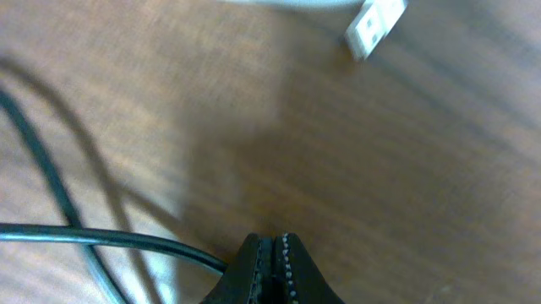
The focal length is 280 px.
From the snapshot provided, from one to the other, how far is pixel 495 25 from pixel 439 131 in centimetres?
4.6

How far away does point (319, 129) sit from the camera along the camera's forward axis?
10.0 centimetres

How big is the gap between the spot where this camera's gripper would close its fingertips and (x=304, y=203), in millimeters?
20

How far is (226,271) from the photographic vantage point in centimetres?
6.7

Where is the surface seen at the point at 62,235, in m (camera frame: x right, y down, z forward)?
(-0.072, 0.028, 0.093)

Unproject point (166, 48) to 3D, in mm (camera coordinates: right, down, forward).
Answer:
(-38, -37, 98)

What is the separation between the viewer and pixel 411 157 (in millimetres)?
100

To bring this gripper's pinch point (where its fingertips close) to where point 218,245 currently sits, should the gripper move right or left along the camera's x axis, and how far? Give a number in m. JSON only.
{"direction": "left", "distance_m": 0.018}

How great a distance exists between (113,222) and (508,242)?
14.4 cm

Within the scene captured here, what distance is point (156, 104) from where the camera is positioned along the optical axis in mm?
98

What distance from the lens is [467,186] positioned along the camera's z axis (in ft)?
0.331

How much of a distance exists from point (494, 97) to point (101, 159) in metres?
0.146

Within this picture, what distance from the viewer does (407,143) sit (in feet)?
0.330

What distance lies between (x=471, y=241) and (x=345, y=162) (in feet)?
0.182

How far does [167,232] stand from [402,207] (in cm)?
8.5

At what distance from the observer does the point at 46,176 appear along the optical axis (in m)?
0.096

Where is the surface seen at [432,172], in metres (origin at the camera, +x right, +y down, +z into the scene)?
(0.059, 0.007, 0.100)

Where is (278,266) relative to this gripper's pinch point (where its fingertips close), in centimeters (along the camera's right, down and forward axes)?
(0.3, 0.0, -1.4)

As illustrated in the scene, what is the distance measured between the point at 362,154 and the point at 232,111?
0.049 meters

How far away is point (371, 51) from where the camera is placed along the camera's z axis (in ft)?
0.331

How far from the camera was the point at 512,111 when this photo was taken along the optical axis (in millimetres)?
102
